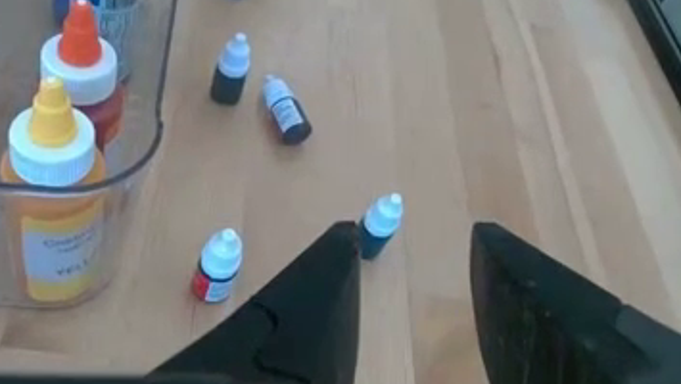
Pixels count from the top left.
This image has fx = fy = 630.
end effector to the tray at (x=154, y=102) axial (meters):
0.243
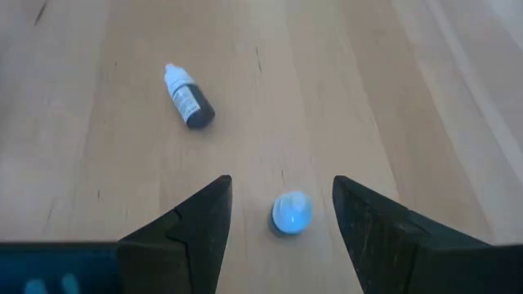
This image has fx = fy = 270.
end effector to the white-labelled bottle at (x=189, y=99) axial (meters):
0.062
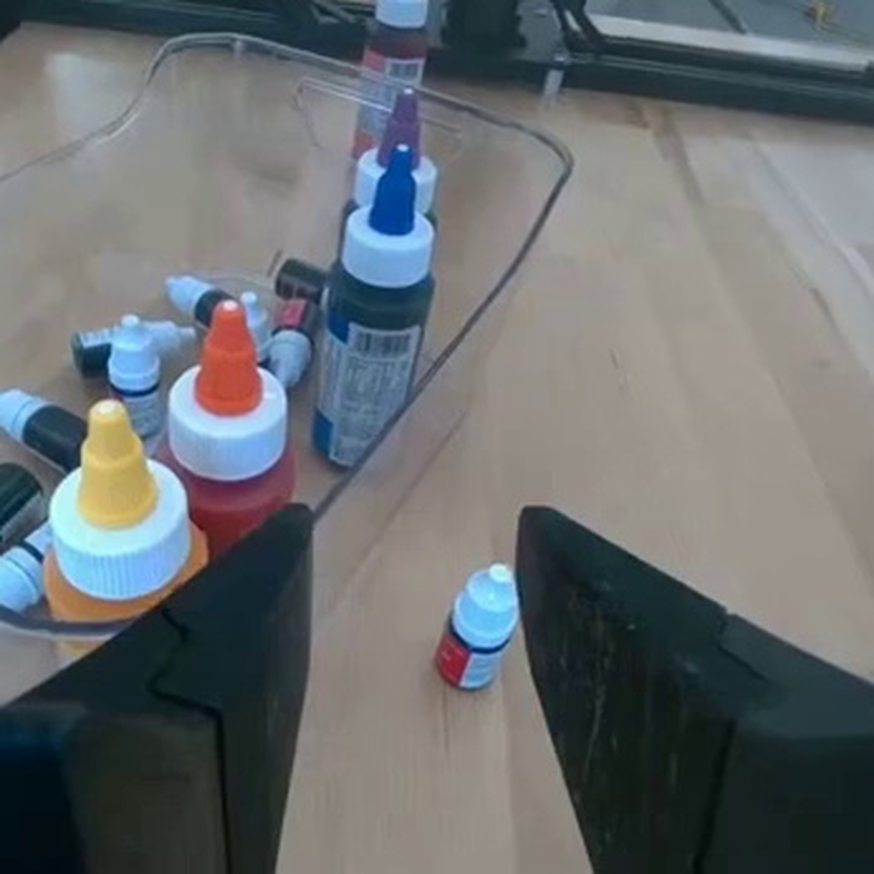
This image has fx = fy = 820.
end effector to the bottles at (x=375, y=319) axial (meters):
0.158
